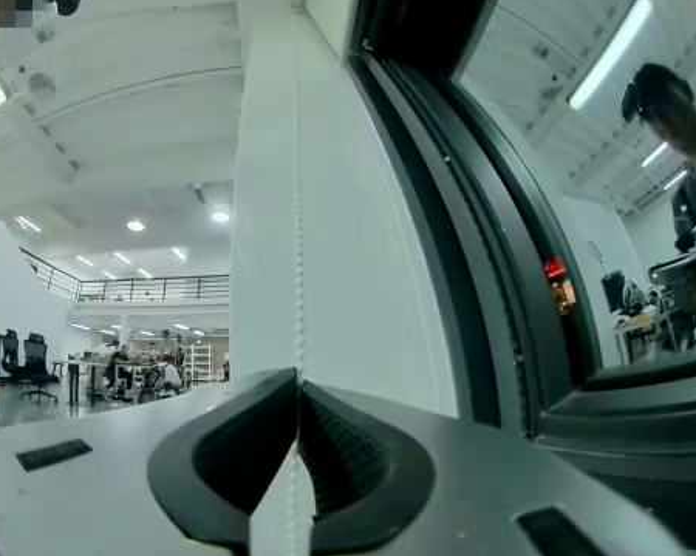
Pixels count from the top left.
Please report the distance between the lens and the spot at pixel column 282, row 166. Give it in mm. The distance between the lens and the spot at pixel column 282, row 166 is 301mm.
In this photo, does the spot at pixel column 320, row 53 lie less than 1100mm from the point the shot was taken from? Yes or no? yes
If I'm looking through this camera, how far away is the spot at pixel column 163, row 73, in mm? Along the camera's viewing axis, the spot at pixel column 163, row 73 is 814mm out.
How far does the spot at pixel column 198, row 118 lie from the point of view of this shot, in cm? From where the picture was taken, the spot at pixel column 198, row 118 is about 120.3cm away.
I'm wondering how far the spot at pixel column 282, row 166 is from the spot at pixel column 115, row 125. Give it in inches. Measured point to point, the spot at pixel column 115, row 125 and the spot at pixel column 282, row 166 are 75.6in apart.
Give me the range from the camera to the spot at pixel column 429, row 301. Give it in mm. From where the picture was taken, the spot at pixel column 429, row 301 is about 277mm away.
